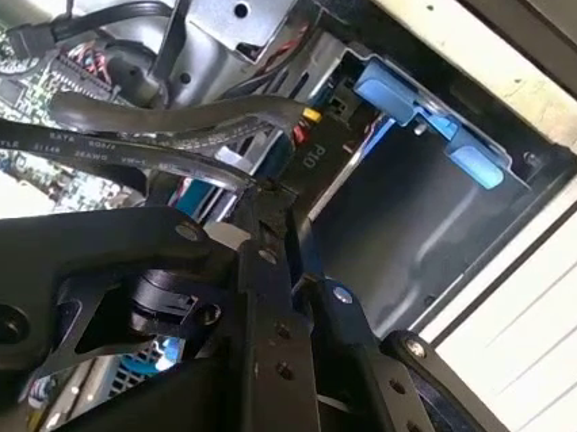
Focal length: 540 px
Prompt: What's the distance to the spot at (241,0) from the camera position? Reply in plain English.
Response: The camera sees the spot at (241,0) at a depth of 7.4 in.

Prompt: What's the distance between the spot at (241,0) and the spot at (282,15)? Reply in plain English.
Response: Straight-line distance, the spot at (241,0) to the spot at (282,15): 0.6 in.

Prompt: Tell me how far into the scene the spot at (306,364) sits, measured from the camera. Reply in plain English.
Response: Looking through the camera, the spot at (306,364) is about 3.4 in away.

